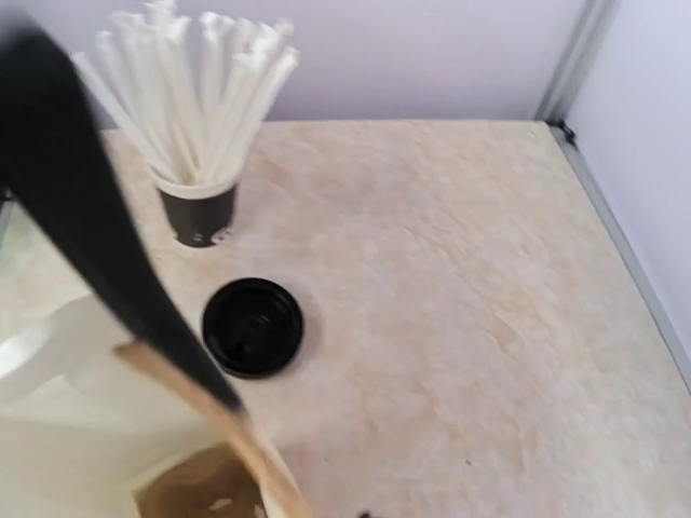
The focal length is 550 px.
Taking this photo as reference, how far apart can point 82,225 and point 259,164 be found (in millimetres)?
569

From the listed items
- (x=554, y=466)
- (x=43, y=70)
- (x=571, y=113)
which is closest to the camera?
(x=43, y=70)

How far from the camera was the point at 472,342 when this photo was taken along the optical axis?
525 mm

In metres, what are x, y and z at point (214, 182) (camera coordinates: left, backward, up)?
(0.111, -0.475, 0.067)

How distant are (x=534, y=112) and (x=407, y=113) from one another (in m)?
0.209

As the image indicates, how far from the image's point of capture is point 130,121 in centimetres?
44.9

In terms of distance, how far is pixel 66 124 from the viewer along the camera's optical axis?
84mm

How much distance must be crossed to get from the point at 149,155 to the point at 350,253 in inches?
8.87

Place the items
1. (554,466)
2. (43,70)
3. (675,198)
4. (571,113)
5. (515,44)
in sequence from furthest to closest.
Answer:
(571,113), (515,44), (675,198), (554,466), (43,70)

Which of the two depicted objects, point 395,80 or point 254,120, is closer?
point 254,120

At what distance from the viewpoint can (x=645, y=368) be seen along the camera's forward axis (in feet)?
1.729

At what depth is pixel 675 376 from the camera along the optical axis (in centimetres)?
52.4

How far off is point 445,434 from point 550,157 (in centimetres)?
43.0

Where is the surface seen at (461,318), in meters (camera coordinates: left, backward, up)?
(-0.121, -0.541, -0.059)

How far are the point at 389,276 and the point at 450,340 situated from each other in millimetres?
92

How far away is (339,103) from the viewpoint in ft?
2.431

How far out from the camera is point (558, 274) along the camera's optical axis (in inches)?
23.25

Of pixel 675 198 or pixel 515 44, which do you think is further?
pixel 515 44

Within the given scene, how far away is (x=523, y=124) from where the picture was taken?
2.476 ft

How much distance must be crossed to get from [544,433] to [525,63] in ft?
1.690

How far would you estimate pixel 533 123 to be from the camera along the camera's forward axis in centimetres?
75.9

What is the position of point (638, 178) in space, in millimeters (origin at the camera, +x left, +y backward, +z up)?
(-374, -637, 101)

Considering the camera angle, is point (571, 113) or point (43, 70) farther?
point (571, 113)
